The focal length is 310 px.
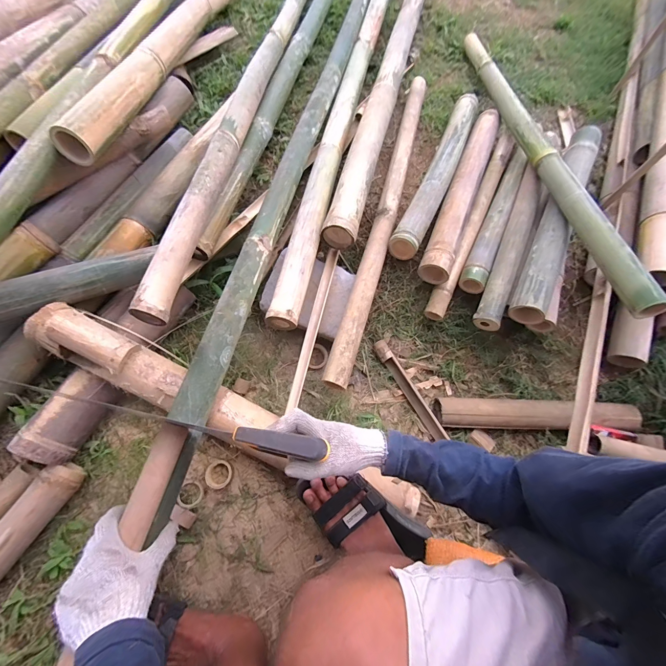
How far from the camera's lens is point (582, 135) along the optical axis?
83.0cm

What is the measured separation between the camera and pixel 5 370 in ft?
2.022

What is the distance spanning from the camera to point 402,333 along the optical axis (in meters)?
0.798

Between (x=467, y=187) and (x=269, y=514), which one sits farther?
(x=467, y=187)

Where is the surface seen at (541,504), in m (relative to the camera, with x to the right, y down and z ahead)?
(0.211, 0.174, 0.312)

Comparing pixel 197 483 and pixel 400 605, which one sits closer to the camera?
pixel 400 605

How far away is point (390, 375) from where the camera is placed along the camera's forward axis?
771 mm

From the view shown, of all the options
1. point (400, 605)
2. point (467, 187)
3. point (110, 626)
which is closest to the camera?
point (400, 605)

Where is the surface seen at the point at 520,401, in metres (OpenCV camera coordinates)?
(0.432, 0.157, 0.711)

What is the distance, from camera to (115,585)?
372mm

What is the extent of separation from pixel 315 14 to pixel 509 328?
1338 millimetres

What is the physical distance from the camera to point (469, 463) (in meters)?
0.425

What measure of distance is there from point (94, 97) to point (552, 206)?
3.382ft

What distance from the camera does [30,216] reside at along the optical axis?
0.668 m

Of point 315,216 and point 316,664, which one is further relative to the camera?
point 315,216

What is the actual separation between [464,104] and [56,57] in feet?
3.443

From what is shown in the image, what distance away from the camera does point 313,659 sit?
0.585ft

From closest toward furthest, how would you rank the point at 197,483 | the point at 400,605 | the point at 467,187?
the point at 400,605
the point at 197,483
the point at 467,187

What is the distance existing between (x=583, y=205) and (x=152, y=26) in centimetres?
115.5

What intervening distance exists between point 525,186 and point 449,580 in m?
0.884

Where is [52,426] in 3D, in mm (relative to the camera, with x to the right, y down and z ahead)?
(-525, 175, 579)

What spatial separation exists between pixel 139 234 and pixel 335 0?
126.8cm

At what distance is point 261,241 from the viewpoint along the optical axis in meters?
0.660
